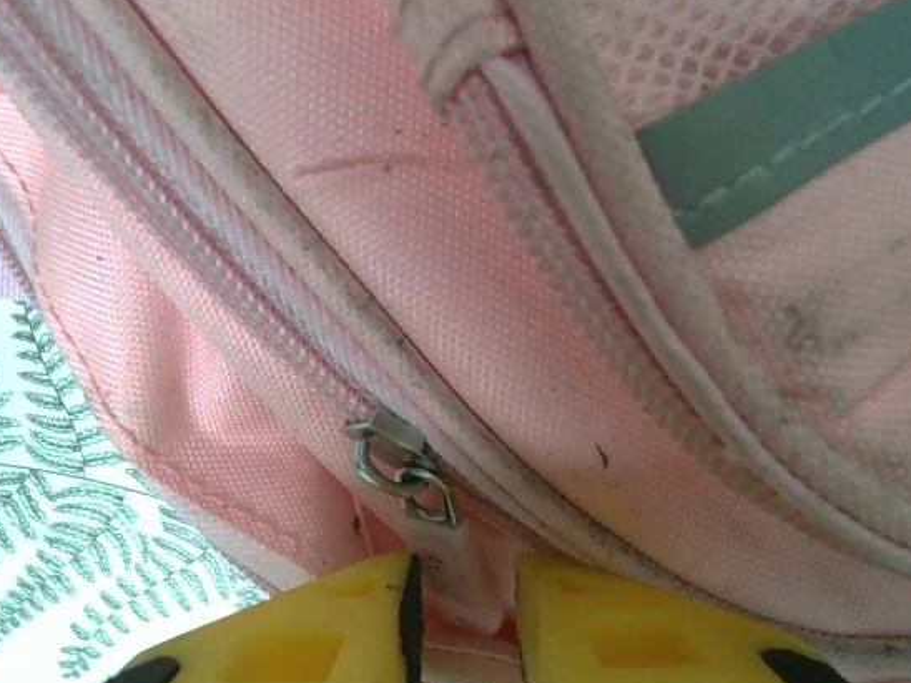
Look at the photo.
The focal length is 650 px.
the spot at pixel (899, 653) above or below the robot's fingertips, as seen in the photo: below
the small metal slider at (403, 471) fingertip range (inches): 1.0
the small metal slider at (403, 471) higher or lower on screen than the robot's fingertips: higher
